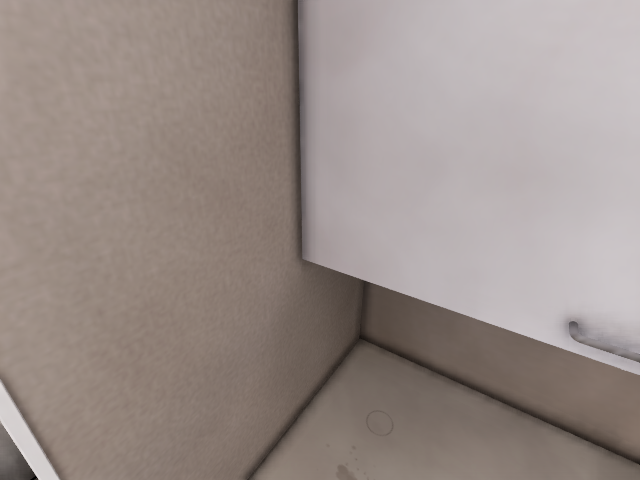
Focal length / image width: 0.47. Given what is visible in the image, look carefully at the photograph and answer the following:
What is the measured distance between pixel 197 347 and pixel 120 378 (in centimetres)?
11.3

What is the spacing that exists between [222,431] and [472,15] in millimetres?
765

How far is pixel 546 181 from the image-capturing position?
38.6 cm

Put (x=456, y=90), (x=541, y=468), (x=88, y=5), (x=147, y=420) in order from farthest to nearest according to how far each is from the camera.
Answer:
(x=541, y=468) → (x=147, y=420) → (x=456, y=90) → (x=88, y=5)

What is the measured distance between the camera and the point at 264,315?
24.29 inches

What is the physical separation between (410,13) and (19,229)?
0.495 m

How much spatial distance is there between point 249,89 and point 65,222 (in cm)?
28.8

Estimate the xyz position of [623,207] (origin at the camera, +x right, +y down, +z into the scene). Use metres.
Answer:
(0.345, -0.037, 0.354)

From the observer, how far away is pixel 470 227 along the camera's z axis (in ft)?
1.496

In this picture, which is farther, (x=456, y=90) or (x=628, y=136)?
(x=456, y=90)

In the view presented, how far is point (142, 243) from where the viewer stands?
1.231ft

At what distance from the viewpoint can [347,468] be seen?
0.733 meters

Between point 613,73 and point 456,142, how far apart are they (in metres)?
0.161

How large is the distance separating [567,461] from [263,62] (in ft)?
3.558

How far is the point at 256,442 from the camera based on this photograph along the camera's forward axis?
2.334 feet

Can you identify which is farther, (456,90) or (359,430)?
(359,430)

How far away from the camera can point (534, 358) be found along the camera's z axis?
2.642ft

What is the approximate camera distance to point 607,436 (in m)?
0.772

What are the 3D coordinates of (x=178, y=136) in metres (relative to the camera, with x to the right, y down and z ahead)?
(-0.172, -0.126, 0.380)

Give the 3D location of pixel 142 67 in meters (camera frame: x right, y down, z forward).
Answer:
(-0.187, -0.181, 0.328)

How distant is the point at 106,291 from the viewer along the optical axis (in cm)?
35.4

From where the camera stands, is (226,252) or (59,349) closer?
(59,349)

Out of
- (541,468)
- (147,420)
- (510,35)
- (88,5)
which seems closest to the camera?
(88,5)
